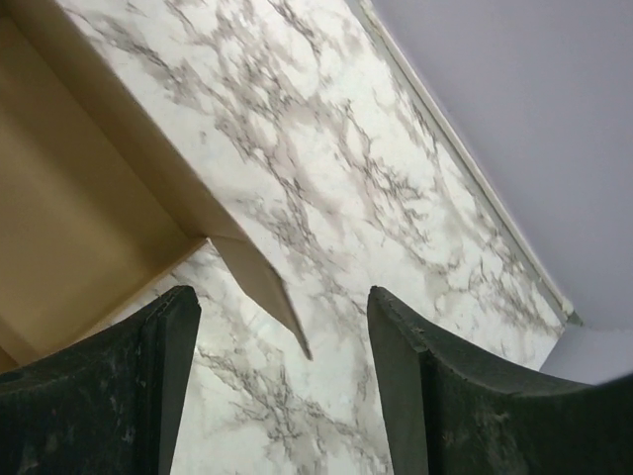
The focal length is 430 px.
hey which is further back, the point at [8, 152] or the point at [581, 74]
point at [581, 74]
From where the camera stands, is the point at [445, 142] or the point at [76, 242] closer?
point at [76, 242]
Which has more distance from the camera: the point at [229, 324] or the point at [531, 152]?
point at [531, 152]
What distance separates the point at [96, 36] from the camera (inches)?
15.2
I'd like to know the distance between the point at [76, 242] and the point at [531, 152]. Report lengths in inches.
20.2
